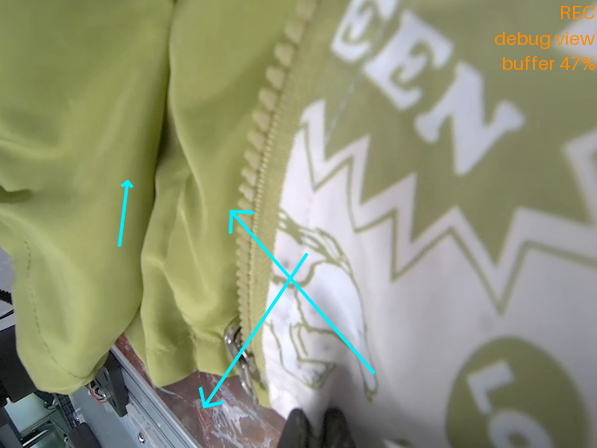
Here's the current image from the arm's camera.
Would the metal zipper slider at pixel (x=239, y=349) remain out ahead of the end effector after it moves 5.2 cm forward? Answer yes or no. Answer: No.
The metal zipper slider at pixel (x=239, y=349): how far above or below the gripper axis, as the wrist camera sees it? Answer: 0.2 cm up.
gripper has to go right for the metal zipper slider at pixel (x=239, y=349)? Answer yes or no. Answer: No.
